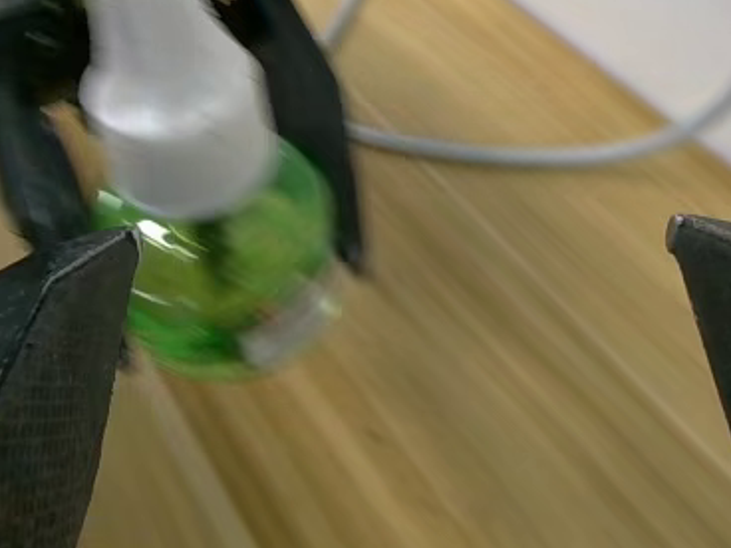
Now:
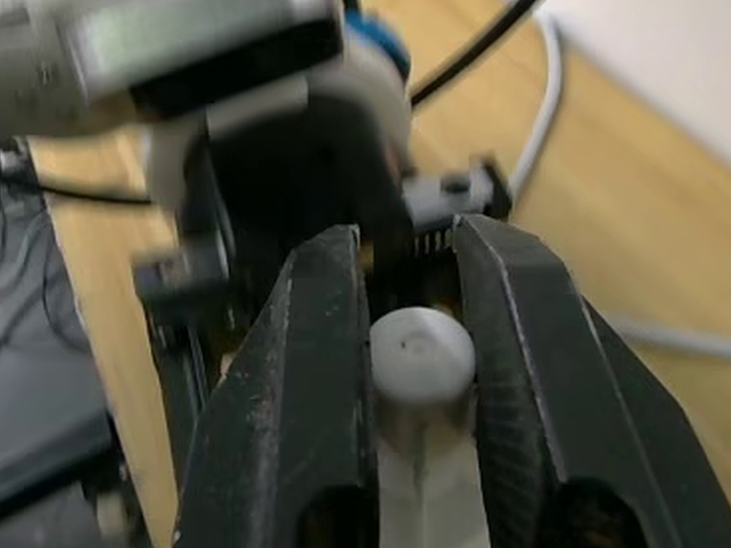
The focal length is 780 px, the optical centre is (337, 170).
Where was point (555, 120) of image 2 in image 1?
out of view
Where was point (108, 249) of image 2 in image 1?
out of view
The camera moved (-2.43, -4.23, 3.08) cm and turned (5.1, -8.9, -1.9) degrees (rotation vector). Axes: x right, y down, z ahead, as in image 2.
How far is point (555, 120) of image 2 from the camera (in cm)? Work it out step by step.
Match in image 1: out of view, so can't triangulate
Depth by eye ≈ 40.5 cm
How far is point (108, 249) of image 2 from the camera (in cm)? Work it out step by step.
Match in image 1: out of view, so can't triangulate
Depth by eye ≈ 39.5 cm
